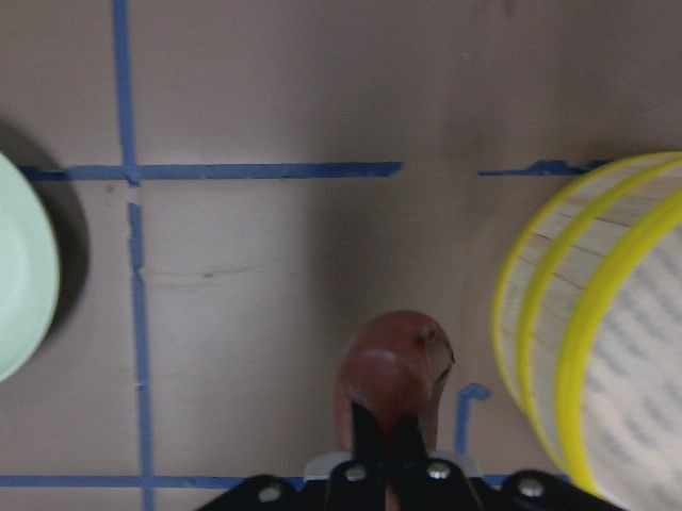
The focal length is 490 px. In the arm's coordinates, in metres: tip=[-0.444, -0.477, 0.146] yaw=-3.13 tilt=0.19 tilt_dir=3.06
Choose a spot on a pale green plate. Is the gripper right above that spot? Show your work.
Pale green plate: pixel (29, 260)
Where the gripper would land: (313, 306)
Offset right in the picture ≈ -0.182 m
Offset up in the picture ≈ 0.040 m
Picture right, in the arm's axes = (cos(yaw), sin(yaw)) = (cos(-3.13), sin(-3.13)) = (-1.000, -0.012)
Picture up, in the arm's axes = (-sin(yaw), cos(yaw)) = (0.012, -1.000)
Move = offset right × picture right + offset up × picture up = -0.182 × (-1.000, -0.012) + 0.040 × (0.012, -1.000) = (0.182, -0.038) m
New position = tip + move = (-0.444, -0.477) + (0.182, -0.038) = (-0.262, -0.515) m
Length of the move = √(0.182² + (-0.038)²) = 0.186 m
Lined up (within 0.02 m)? 0.186 ≥ 0.02, so no
